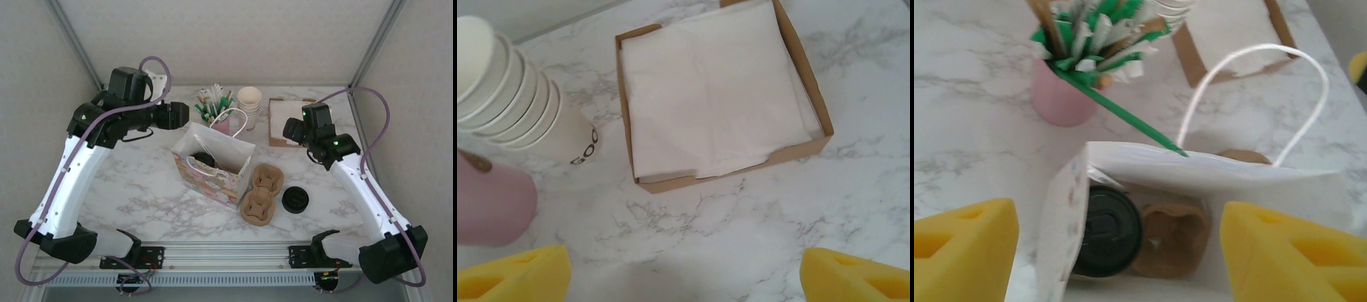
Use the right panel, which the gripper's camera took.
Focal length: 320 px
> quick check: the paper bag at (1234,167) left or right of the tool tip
right
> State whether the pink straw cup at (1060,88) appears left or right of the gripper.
left
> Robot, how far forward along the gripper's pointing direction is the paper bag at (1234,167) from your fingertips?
12.8 cm
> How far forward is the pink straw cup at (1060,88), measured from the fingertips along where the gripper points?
24.7 cm
